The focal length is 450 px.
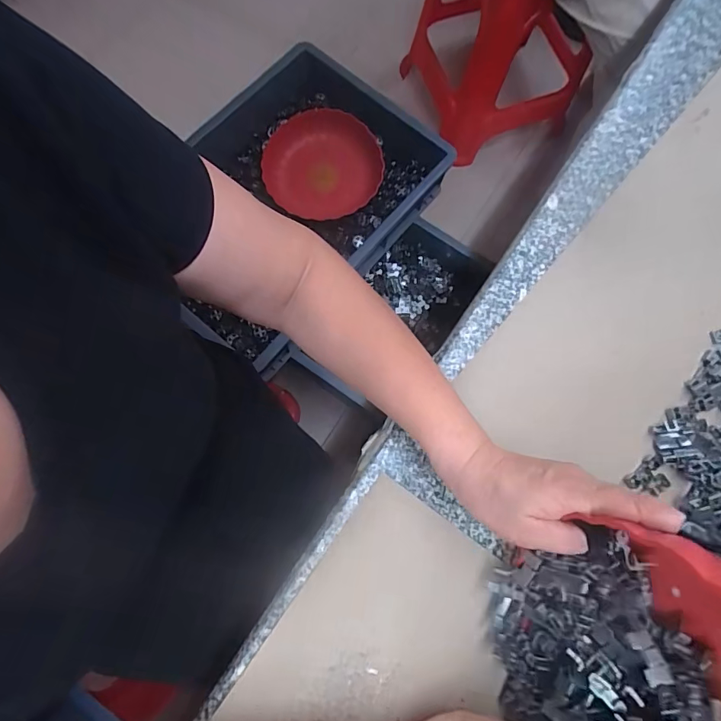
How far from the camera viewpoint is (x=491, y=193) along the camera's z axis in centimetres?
143.9

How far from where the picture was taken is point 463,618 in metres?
0.352

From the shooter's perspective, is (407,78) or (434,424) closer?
(434,424)

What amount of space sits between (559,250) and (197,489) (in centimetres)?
44.1

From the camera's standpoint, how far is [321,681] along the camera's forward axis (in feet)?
1.109

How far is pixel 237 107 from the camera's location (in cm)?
105.6

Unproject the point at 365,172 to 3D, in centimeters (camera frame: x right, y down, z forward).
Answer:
(1.1, -42.2, 100.2)

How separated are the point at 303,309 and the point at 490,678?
12.43 inches

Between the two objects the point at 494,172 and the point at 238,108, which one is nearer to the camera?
the point at 238,108

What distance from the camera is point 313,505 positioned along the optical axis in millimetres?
525

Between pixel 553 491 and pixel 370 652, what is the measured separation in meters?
0.198

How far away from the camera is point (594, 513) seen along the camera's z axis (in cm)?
25.4

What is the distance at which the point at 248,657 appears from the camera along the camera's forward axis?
13.41 inches

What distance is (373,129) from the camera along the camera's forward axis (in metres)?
1.055

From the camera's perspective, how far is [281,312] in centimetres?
33.7

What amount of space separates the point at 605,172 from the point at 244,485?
0.504 m

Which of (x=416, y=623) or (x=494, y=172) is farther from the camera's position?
(x=494, y=172)

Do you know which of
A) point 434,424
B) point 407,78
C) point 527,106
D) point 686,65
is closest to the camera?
point 434,424

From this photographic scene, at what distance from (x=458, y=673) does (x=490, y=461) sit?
6.94 inches

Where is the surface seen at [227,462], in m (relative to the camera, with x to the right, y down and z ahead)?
(-0.147, 0.112, 0.492)

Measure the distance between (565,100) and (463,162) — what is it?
312 mm

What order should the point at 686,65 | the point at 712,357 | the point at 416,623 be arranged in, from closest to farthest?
1. the point at 416,623
2. the point at 712,357
3. the point at 686,65

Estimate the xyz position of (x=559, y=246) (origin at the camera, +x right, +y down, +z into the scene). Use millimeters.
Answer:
(192, -110, 430)
